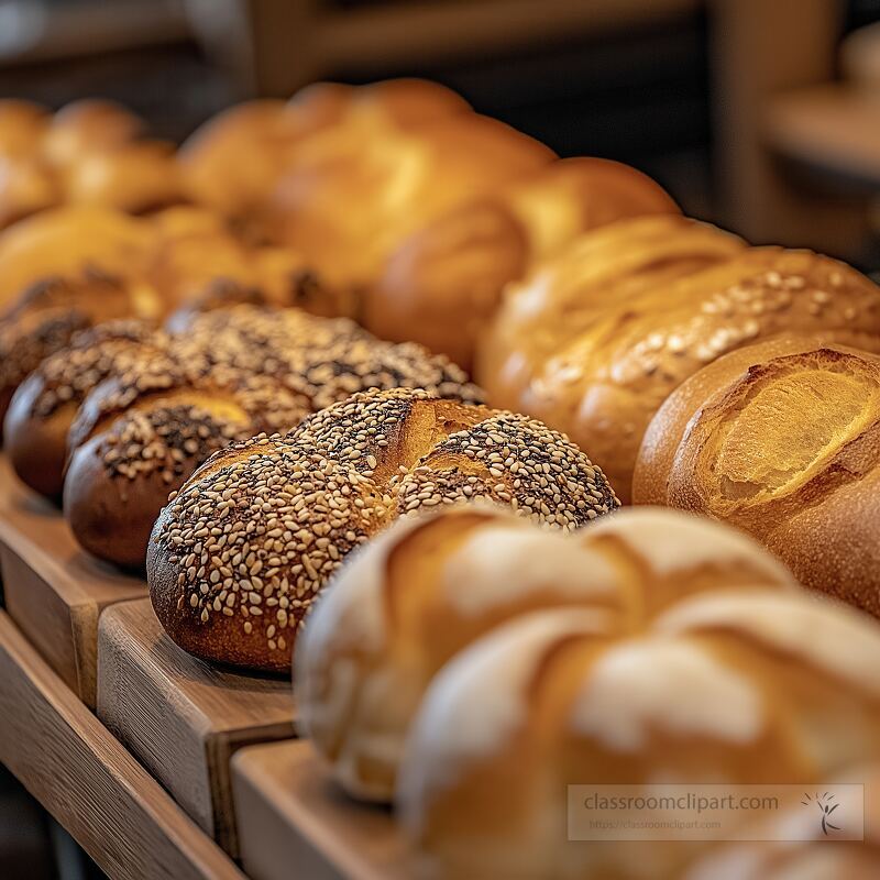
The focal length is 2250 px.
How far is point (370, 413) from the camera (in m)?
0.671
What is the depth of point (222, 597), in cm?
62.6
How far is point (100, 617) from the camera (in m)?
0.693
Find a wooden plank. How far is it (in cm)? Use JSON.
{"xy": [184, 714], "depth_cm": 61.5}
